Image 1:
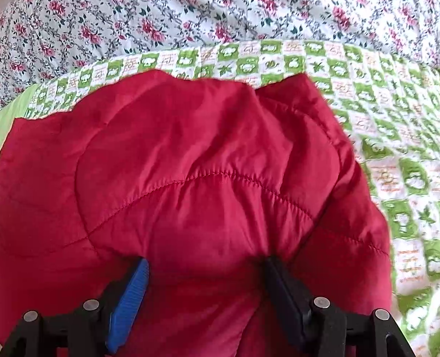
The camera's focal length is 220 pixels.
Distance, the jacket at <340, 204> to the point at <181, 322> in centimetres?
A string stretched from the jacket at <340, 204> to the point at <181, 322> would measure 9.7 cm.
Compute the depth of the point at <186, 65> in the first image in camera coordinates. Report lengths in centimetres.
Measured from the camera, the point at <186, 65> in the first image is 38.6 cm away.
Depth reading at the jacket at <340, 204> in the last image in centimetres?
The range from the camera to the jacket at <340, 204> in the last image is 10.5 cm.
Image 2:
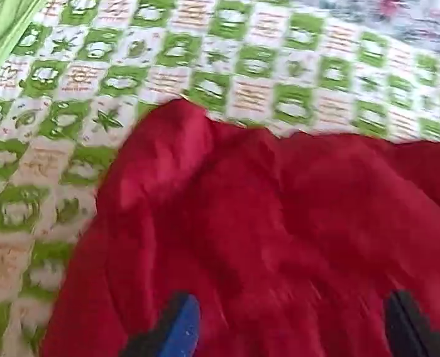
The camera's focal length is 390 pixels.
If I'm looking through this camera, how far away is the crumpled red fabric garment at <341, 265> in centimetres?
From the lens, the crumpled red fabric garment at <341, 265> is about 15.3 cm away.
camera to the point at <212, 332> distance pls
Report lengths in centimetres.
The image puts the point at <212, 332> at a depth of 13.4 cm.
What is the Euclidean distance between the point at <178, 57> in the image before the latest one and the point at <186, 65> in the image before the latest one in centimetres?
The direct distance between the point at <178, 57> in the image before the latest one and the point at <186, 65> in the image before the latest one works out to 2.8 cm.
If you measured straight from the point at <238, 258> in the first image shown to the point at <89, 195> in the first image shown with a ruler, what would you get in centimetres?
Measured in 3D, the distance from the point at <238, 258> in the first image shown to the point at <89, 195> in the first image shown is 9.0 cm.
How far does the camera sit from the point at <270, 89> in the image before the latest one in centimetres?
Measured from the camera, the point at <270, 89> in the image before the latest one is 19.3 cm away.
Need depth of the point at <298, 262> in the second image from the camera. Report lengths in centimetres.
The estimated depth of the point at <298, 262> in the second image from the camera is 15.4 cm.
